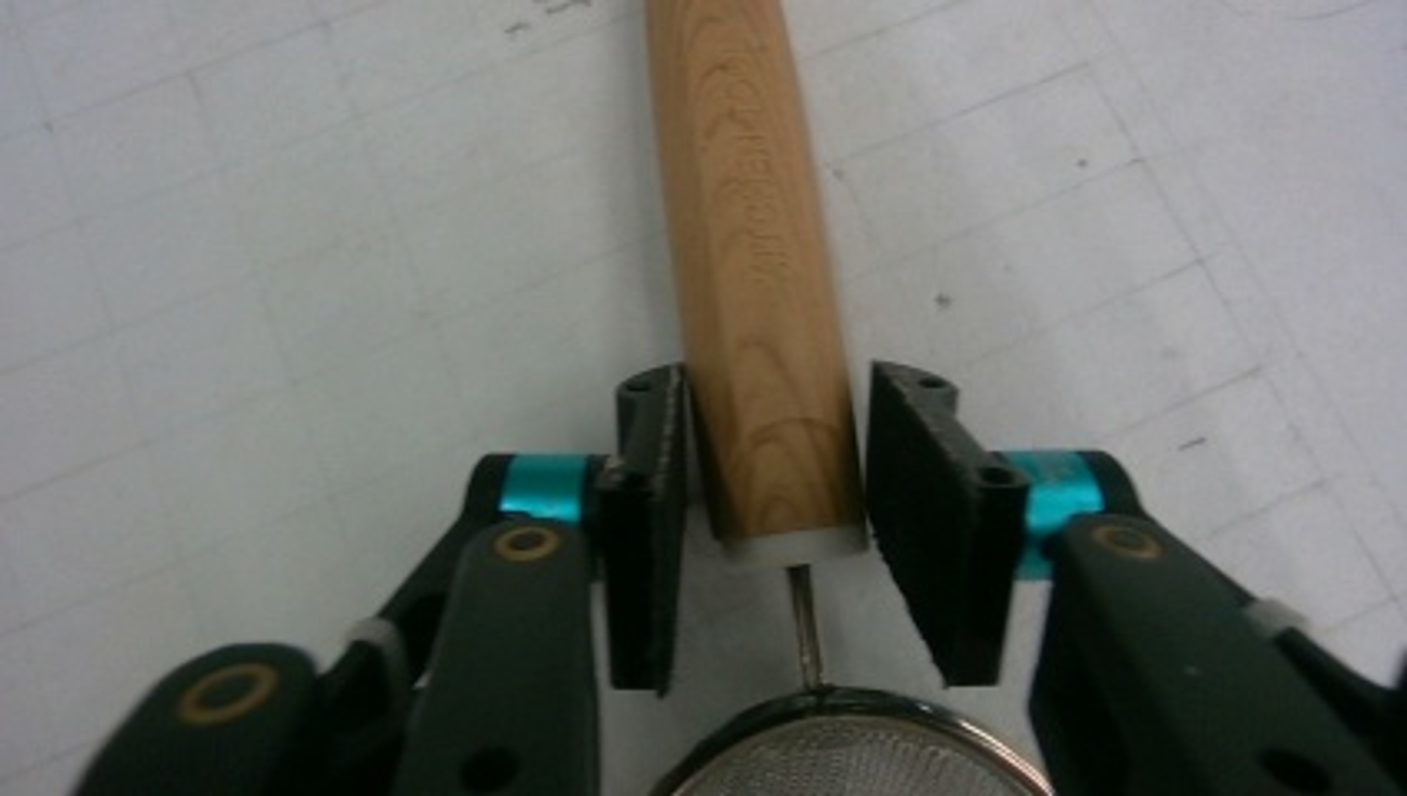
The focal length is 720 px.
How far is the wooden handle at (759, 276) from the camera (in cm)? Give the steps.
Physical span ≈ 2.0 cm
Opposite edges: (679, 289), (826, 267)
Apparent span = √((826 − 679)² + (289 − 267)²) = 149 px
Depth = focal length × physical span / apparent span = 720 × 2.0 / 149 = 9.7 cm
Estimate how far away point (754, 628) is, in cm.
10.9
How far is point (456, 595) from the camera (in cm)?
5.9
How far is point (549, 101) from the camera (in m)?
0.123
